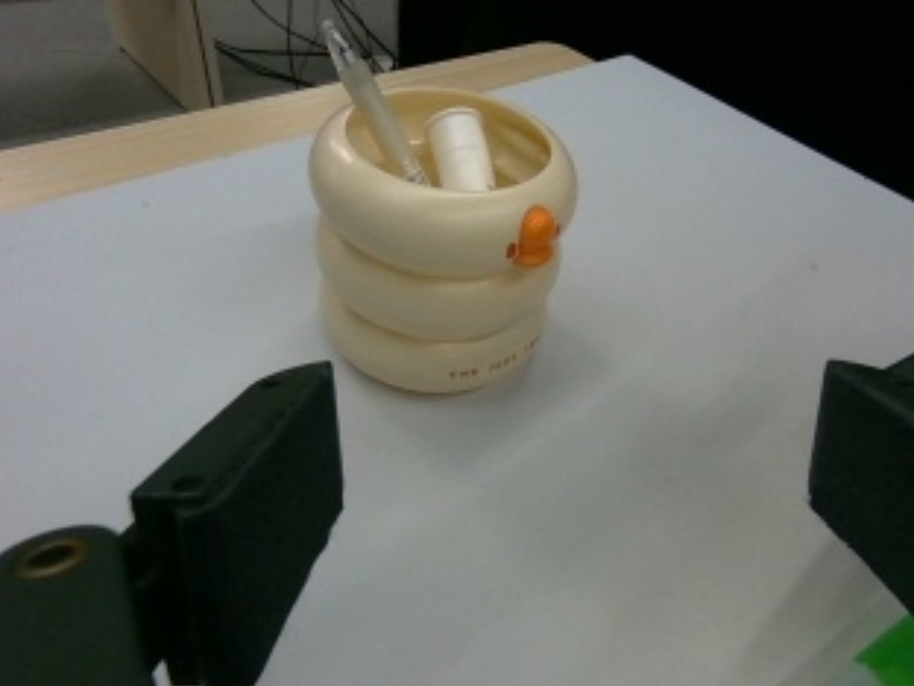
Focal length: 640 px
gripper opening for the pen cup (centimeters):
9.3
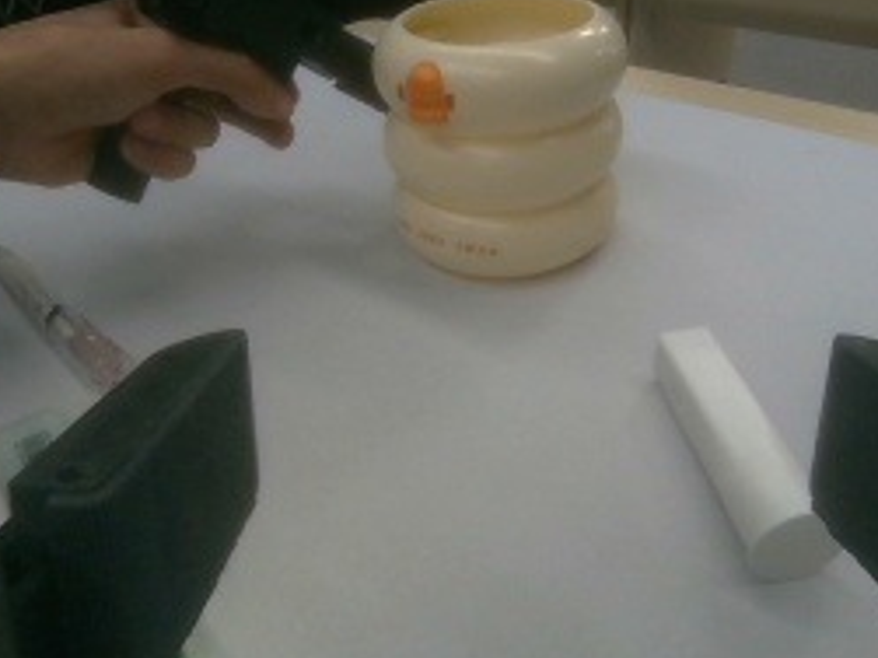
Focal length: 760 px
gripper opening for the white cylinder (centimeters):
2.4
